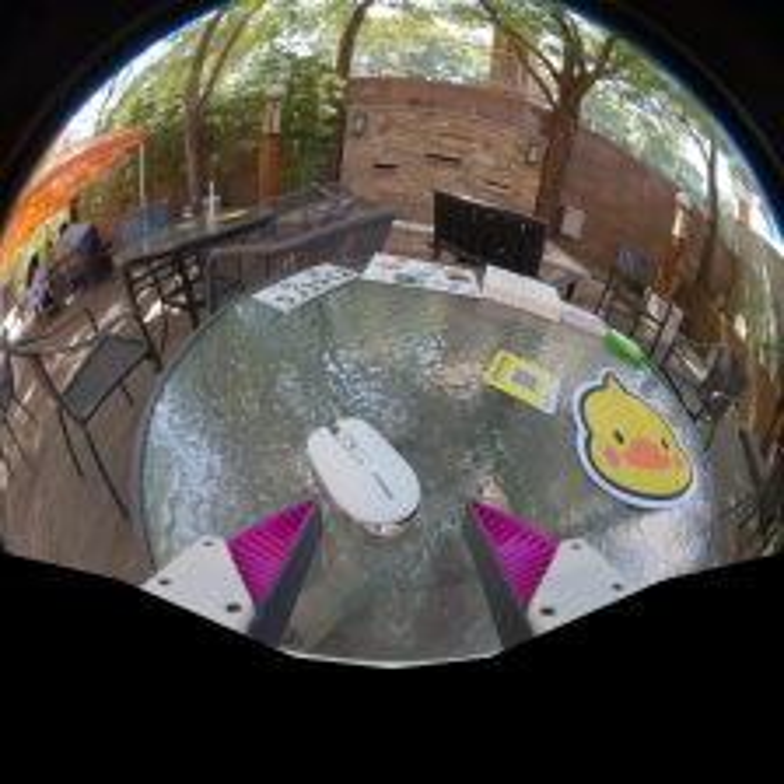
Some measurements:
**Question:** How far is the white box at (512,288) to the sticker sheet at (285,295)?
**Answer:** 382 mm.

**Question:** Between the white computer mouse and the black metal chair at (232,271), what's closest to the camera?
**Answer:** The white computer mouse.

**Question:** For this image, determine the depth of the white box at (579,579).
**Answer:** 71 mm.

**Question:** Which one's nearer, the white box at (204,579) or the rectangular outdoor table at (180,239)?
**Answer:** The white box.

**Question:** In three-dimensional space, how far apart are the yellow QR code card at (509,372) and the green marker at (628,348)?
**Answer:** 322 mm.

